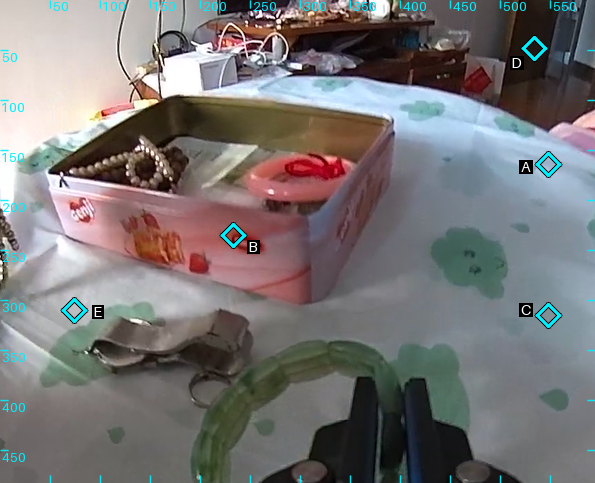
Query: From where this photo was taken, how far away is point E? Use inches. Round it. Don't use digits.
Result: eight inches
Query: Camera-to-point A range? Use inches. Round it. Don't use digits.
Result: twelve inches
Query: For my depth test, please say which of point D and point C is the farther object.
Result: point D
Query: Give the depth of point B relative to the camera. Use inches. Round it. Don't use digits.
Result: eight inches
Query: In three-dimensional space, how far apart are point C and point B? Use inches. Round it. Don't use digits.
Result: six inches
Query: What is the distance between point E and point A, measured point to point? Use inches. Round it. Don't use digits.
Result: fifteen inches
